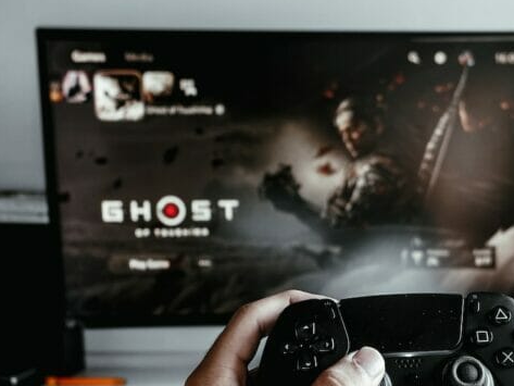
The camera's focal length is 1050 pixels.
> 2.2 cm: is the orange pen wider than that? (Y/N)
N
> How far away from the viewer does the orange pen sit? Tell me briefly.
Depth: 109 cm.
